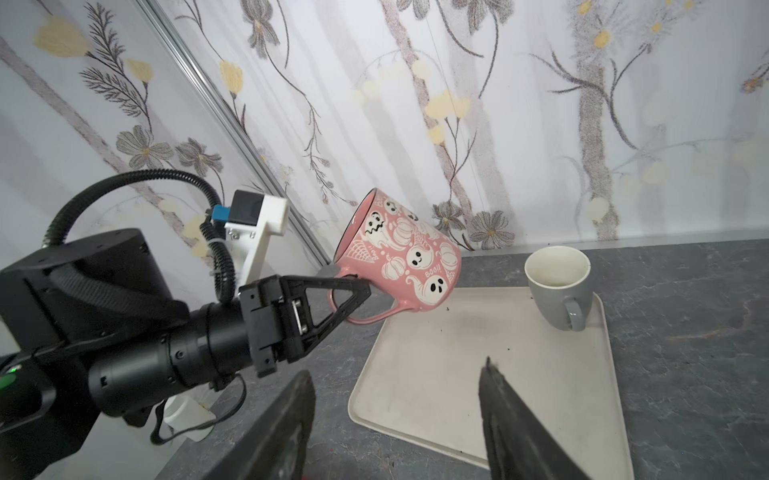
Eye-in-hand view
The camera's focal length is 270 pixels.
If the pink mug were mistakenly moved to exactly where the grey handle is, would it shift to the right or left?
right

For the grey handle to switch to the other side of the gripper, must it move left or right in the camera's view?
left

